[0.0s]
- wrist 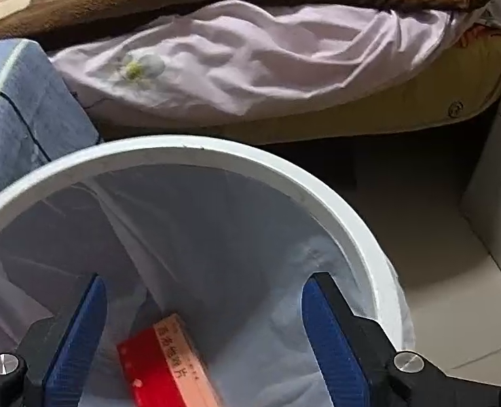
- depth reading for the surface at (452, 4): 572 mm
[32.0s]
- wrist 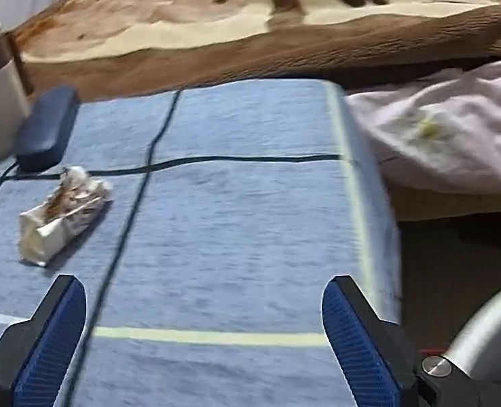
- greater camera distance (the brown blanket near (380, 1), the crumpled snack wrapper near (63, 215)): the brown blanket
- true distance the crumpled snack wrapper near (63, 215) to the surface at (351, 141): 231 mm
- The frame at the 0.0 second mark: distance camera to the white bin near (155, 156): 256 mm
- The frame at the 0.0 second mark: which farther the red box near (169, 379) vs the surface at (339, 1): the surface at (339, 1)
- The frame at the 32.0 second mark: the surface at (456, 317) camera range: 699 mm
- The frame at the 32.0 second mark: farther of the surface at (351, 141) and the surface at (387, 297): the surface at (351, 141)
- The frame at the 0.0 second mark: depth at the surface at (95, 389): 280 mm
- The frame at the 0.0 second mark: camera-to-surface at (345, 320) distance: 96 mm
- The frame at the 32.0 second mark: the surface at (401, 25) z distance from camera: 500 mm
